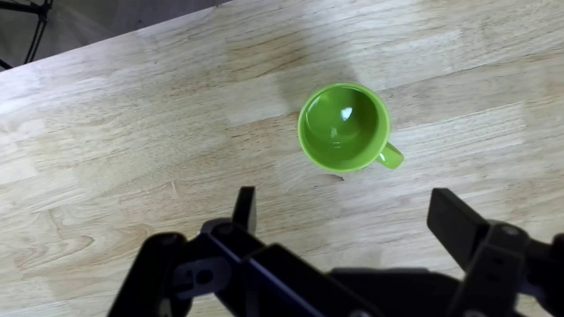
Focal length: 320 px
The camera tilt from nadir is 18°.
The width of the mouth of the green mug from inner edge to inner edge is 3 in.
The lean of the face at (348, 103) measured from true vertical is 77°.
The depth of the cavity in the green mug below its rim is 4 in.
